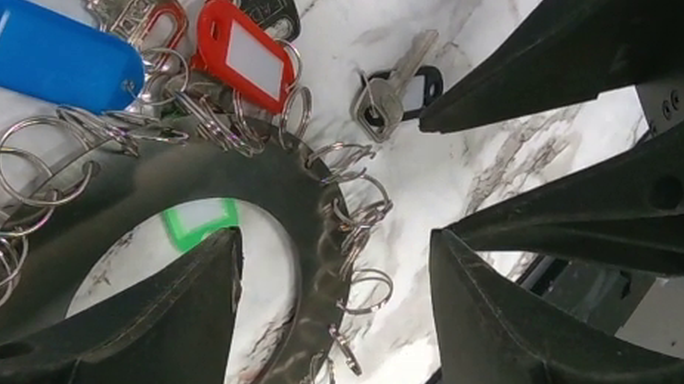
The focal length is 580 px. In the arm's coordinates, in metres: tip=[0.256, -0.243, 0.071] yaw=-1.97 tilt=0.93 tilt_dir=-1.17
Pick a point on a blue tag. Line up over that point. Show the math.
Blue tag: pixel (8, 43)
Going straight down, the gripper lands at: (227, 196)
Error right in the picture ≈ -0.056 m
Error up in the picture ≈ 0.051 m
Picture right, in the arm's axes = (cos(yaw), sin(yaw)) = (cos(-1.97), sin(-1.97)) = (-0.389, -0.921)
Picture up, in the arm's axes = (-sin(yaw), cos(yaw)) = (0.921, -0.389)
Move = error right × picture right + error up × picture up = -0.056 × (-0.389, -0.921) + 0.051 × (0.921, -0.389) = (0.069, 0.032) m
Target = tip + move = (0.256, -0.243) + (0.069, 0.032) = (0.325, -0.211) m
Length of the move = √(0.069² + 0.032²) = 0.076 m
Lined up before moving (within 0.02 m)? 0.076 ≥ 0.02, so no
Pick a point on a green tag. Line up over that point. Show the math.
Green tag: pixel (192, 222)
Going straight down, the gripper lands at: (227, 196)
Error right in the picture ≈ -0.010 m
Error up in the picture ≈ -0.007 m
Picture right, in the arm's axes = (cos(yaw), sin(yaw)) = (cos(-1.97), sin(-1.97)) = (-0.389, -0.921)
Picture up, in the arm's axes = (-sin(yaw), cos(yaw)) = (0.921, -0.389)
Move = error right × picture right + error up × picture up = -0.010 × (-0.389, -0.921) + (-0.007) × (0.921, -0.389) = (-0.003, 0.012) m
Target = tip + move = (0.256, -0.243) + (-0.003, 0.012) = (0.253, -0.231) m
Length of the move = √((-0.003)² + 0.012²) = 0.012 m
Lined up before moving (within 0.02 m)? 0.012 < 0.02, so yes
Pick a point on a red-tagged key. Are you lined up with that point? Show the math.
Red-tagged key: pixel (238, 52)
Going straight down, the gripper lands at: (227, 196)
Error right in the picture ≈ 0.001 m
Error up in the picture ≈ 0.046 m
Picture right, in the arm's axes = (cos(yaw), sin(yaw)) = (cos(-1.97), sin(-1.97)) = (-0.389, -0.921)
Picture up, in the arm's axes = (-sin(yaw), cos(yaw)) = (0.921, -0.389)
Move = error right × picture right + error up × picture up = 0.001 × (-0.389, -0.921) + 0.046 × (0.921, -0.389) = (0.042, -0.019) m
Target = tip + move = (0.256, -0.243) + (0.042, -0.019) = (0.298, -0.262) m
Length of the move = √(0.042² + (-0.019)²) = 0.046 m
Lined up (within 0.02 m)? 0.046 ≥ 0.02, so no
